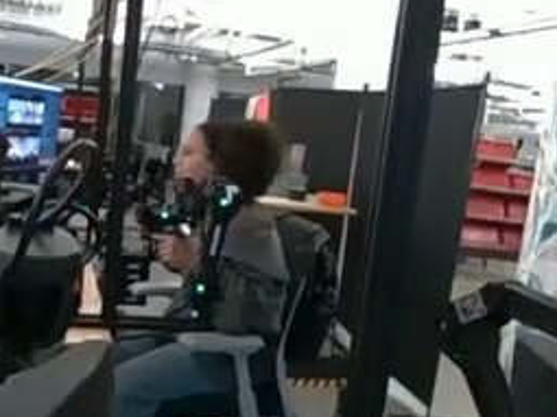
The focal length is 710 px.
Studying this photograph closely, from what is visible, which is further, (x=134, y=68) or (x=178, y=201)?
(x=178, y=201)

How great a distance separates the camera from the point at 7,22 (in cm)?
557.6

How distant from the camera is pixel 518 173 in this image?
5814 millimetres

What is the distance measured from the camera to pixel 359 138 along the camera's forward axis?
454.0 centimetres

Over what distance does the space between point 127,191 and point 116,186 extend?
0.118 meters

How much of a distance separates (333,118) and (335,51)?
94.0 centimetres

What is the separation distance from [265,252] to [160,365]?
18.28 inches

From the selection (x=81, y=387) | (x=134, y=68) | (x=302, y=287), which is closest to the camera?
(x=81, y=387)

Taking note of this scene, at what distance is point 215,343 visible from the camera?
77.24 inches

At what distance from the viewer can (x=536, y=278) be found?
2697mm

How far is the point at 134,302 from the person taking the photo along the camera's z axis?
206.4 centimetres

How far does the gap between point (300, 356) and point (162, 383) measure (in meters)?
0.474

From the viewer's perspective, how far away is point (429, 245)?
3.619 meters

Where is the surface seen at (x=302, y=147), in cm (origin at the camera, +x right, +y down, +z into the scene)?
(15.8, -41.5, 494.5)

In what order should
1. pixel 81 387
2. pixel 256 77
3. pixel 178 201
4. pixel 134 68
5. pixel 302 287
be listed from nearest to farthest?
pixel 81 387 < pixel 134 68 < pixel 178 201 < pixel 302 287 < pixel 256 77

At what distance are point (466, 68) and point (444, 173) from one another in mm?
2012

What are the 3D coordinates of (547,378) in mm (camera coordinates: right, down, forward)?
(36, 23, 96)

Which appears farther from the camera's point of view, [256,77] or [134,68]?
[256,77]

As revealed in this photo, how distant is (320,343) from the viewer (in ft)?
7.647

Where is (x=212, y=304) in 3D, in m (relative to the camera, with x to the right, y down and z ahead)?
(-0.182, 0.265, 1.926)

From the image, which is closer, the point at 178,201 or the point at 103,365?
the point at 103,365

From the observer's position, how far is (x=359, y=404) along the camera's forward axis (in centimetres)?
70.8

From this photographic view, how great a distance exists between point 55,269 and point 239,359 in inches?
63.51
